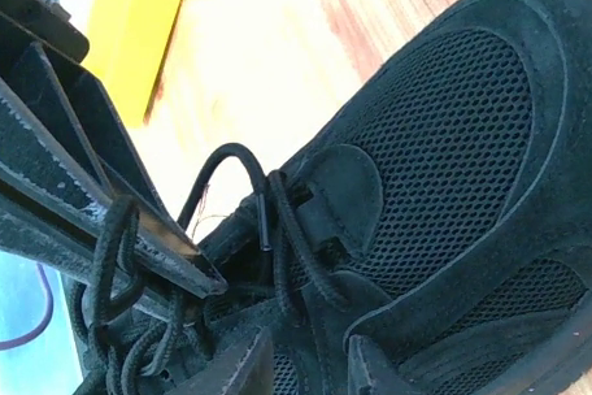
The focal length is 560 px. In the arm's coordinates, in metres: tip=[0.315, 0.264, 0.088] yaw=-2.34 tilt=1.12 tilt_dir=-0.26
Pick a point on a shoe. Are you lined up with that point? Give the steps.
Shoe: at (468, 217)
Spot straight below the gripper: (312, 340)
Gap right in the image ≈ 0.042 m
Gap up in the image ≈ 0.030 m
Image right, in the arm's axes = (cos(yaw), sin(yaw)) = (cos(-2.34), sin(-2.34)) = (-0.696, -0.718)
Image up, in the arm's axes = (-sin(yaw), cos(yaw)) = (0.718, -0.696)
Move = gap right · image right + gap up · image up = 0.042 · (-0.696, -0.718) + 0.030 · (0.718, -0.696) = (-0.008, -0.051) m
Goal = tip + move = (0.315, 0.264) + (-0.008, -0.051) = (0.307, 0.213) m
Distance to move = √((-0.008)² + (-0.051)²) = 0.052 m
Lined up (within 0.02 m)? 0.052 ≥ 0.02, so no
